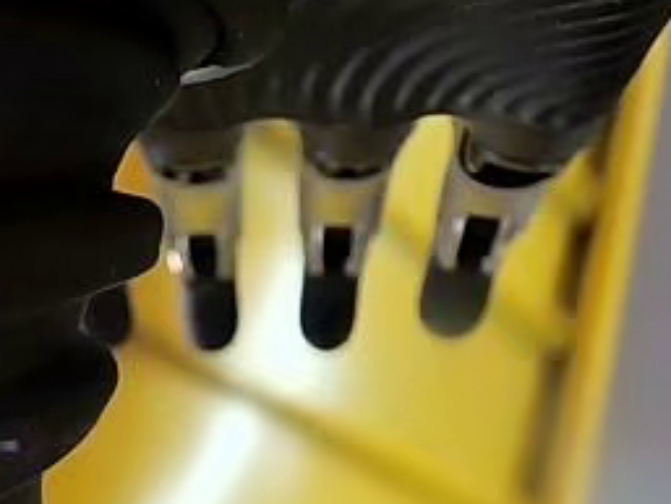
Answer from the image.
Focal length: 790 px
Between the spot at 533,113 and the spot at 43,325, the object deeper in the scene is the spot at 533,113.
Between the spot at 71,265 and the spot at 293,105, the object deeper in the scene is the spot at 293,105.
Between the spot at 499,241 and the spot at 445,43, the object deeper in the scene is the spot at 499,241.
The distance from the camera to the spot at 426,69 is 9.7 cm.
The spot at 499,241 and the spot at 43,325 sit about 11.5 cm from each other.
